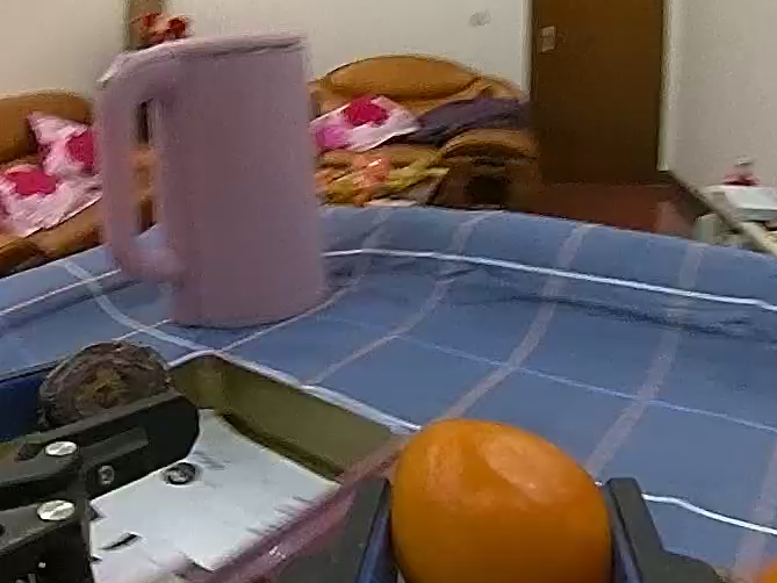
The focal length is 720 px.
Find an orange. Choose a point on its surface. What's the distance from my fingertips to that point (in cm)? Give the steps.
Where the fingertips would meet: pixel (497, 509), depth ≈ 12.9 cm
Orange: pixel (498, 523), depth ≈ 9.8 cm
Forward = object depth - fingertip depth = 9.8 - 12.9 = -3.1 cm
Right of the fingertips ≈ 0.0 cm
Down from the fingertips ≈ -0.7 cm
Total distance = √(forward² + right² + down²) = √((-3.1)² + 0.0² + (-0.7)²) = 3.2 cm
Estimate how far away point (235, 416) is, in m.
0.377
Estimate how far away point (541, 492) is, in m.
0.101
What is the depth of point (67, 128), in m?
2.794
